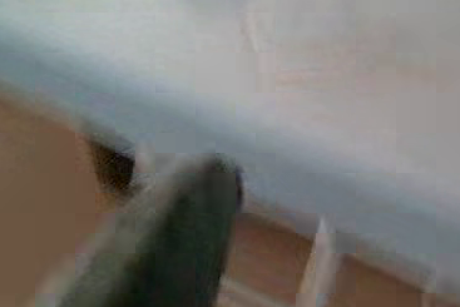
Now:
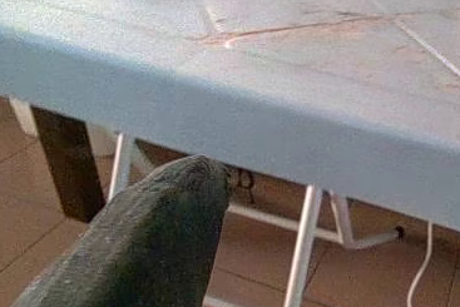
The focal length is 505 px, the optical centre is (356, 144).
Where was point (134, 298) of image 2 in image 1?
on the gripper
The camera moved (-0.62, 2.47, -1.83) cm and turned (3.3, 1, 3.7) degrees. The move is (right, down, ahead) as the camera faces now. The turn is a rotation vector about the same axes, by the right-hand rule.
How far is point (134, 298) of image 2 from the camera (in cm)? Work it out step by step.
Match in image 1: it moves with the camera, so can't triangulate
Depth by eye ≈ 6.3 cm
